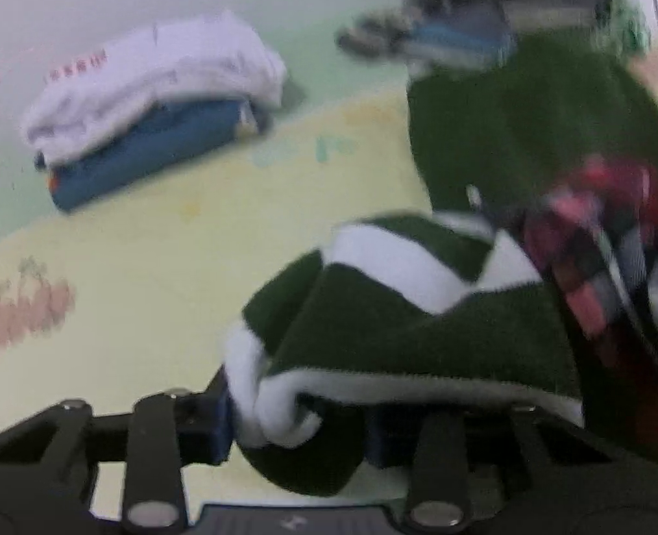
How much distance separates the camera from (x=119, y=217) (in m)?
0.36

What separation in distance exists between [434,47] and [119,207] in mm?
341

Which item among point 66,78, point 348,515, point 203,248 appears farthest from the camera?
point 66,78

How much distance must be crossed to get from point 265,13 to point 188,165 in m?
0.29

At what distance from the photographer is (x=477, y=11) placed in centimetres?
43.5

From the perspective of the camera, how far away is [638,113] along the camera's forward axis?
0.906ft

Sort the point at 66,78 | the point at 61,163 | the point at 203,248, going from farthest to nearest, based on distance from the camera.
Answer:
the point at 66,78
the point at 61,163
the point at 203,248

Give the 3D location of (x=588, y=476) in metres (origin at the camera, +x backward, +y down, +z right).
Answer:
(-0.065, 0.034, 0.043)

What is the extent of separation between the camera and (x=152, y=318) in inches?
11.05

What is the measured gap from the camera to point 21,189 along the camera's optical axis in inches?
17.94

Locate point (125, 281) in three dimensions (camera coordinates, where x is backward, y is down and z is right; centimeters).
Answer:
(-31.0, 1.0, -13.8)

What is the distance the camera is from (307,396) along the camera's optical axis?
0.11 meters

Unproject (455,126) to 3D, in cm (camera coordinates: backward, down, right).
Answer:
(-33.5, -10.2, 9.3)

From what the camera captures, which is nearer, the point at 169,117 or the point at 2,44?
the point at 169,117

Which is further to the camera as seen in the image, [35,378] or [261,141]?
[261,141]

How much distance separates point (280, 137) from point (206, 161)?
66mm

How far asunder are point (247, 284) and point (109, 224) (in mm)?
154

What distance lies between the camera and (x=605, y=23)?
0.39 metres

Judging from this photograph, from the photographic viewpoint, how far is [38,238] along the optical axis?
0.37m

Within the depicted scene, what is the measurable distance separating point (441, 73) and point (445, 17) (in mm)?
125

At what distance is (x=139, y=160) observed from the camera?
1.238 feet

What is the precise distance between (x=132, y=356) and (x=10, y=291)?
16.2cm
